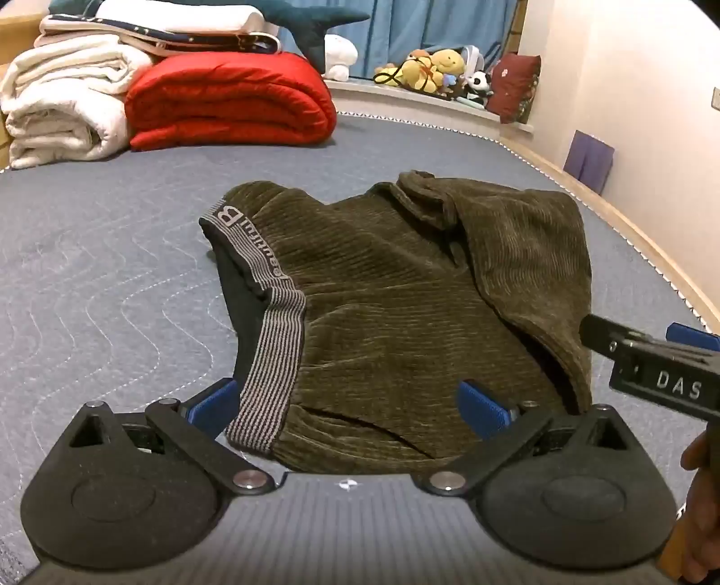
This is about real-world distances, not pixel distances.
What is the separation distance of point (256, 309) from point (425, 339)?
173mm

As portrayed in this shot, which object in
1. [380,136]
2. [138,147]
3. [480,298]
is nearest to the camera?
[480,298]

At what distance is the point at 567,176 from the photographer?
1.02 meters

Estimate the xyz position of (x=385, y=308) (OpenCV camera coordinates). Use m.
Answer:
(0.036, 0.006, 0.364)

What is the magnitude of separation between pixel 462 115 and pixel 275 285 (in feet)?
4.72

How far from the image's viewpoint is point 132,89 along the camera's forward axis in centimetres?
62.9

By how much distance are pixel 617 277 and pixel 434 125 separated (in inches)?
44.75

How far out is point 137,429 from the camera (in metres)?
0.07

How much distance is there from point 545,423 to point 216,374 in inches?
10.88

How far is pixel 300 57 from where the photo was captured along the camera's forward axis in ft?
2.70

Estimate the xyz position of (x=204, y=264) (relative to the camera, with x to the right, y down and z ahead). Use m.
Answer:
(-0.191, -0.050, 0.403)

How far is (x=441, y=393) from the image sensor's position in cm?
28.8

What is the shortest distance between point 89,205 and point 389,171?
67.7 cm

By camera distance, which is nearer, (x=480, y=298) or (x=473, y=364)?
(x=473, y=364)

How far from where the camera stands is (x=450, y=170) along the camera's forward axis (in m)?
0.86

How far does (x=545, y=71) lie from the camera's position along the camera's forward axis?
45.09 inches

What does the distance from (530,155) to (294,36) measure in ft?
3.44

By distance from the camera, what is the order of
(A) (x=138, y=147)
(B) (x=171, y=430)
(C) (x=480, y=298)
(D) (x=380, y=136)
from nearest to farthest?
(B) (x=171, y=430), (C) (x=480, y=298), (A) (x=138, y=147), (D) (x=380, y=136)

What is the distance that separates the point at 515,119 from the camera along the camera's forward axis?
1327mm

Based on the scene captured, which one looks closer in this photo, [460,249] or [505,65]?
[460,249]

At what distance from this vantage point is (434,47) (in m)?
1.52

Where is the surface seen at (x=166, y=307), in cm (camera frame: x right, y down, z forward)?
(-20.7, 0.5, 33.5)

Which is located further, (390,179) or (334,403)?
(390,179)
